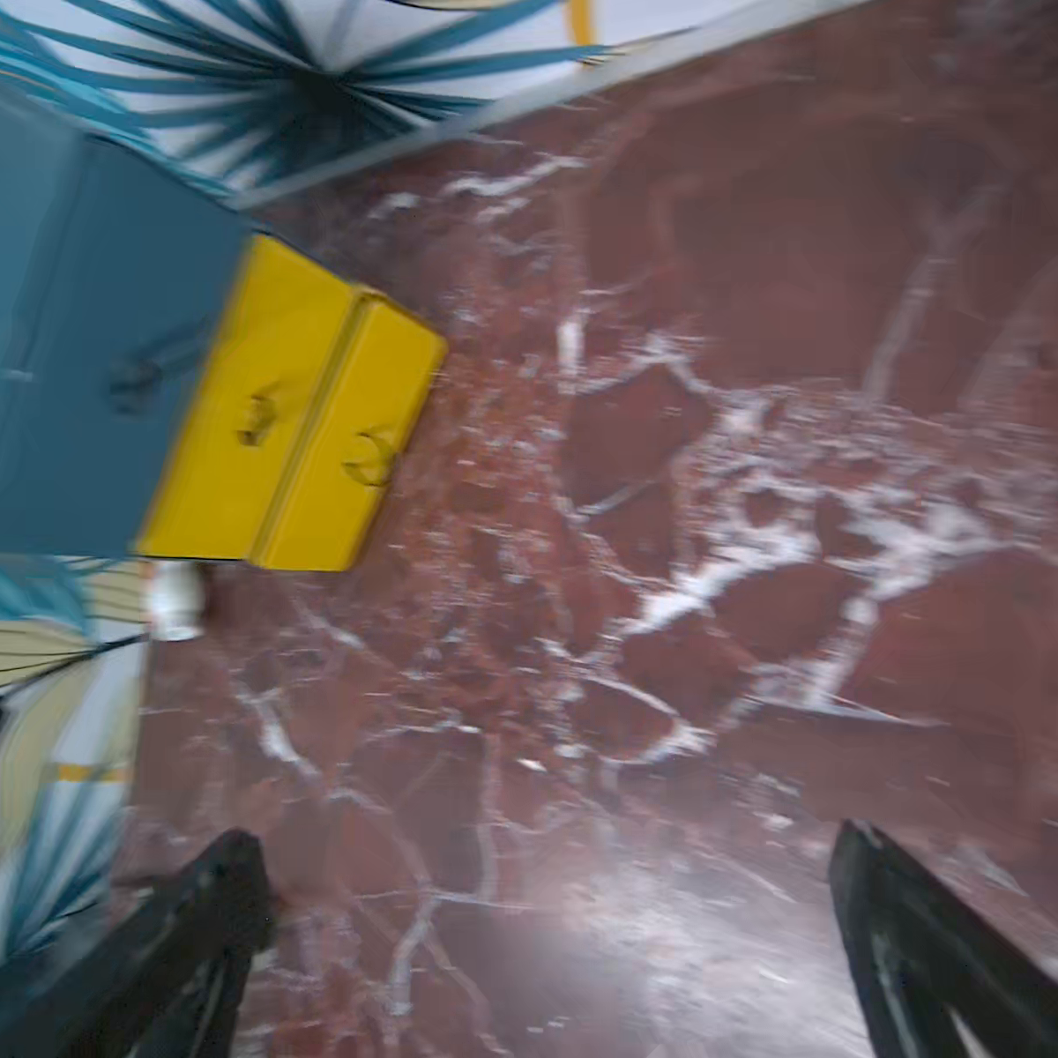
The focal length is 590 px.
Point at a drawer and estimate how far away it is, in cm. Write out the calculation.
Pixel: (370, 406)
Opposite edges: (299, 568), (406, 315)
Size in pixels = √((406 − 299)² + (568 − 315)²) = 275 px
True size ≈ 17.9 cm
Depth = focal length × true size / size in pixels = 590 × 17.9 / 275 = 38.4 cm
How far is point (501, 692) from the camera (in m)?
0.379
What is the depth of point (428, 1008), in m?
0.382
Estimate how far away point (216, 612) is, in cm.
54.5
